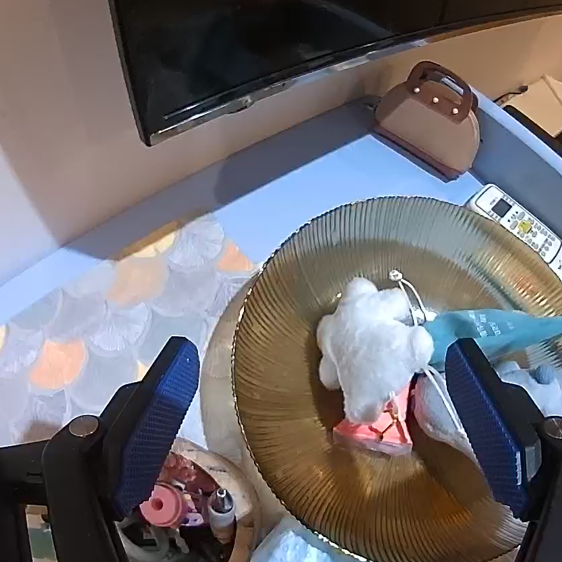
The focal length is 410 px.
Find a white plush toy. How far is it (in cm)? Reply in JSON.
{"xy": [373, 354], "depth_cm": 24.5}
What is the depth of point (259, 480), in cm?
25.1
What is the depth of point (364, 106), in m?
0.489
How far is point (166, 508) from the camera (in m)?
0.134
